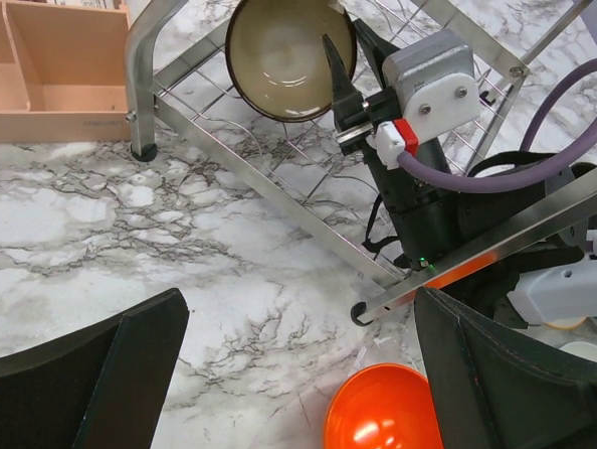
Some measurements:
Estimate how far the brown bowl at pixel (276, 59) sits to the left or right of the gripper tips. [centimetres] 2.7 left
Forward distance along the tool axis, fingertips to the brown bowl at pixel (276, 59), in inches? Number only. 10.3
